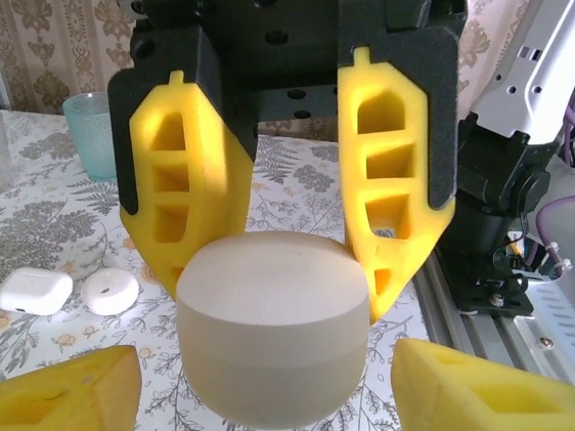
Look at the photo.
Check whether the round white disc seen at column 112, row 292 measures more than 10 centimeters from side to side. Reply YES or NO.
NO
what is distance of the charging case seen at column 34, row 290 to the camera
Approx. 34.1 centimeters
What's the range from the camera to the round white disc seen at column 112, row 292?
Approx. 34.5 centimeters
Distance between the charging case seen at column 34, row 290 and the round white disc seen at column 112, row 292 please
Approx. 6.6 centimeters
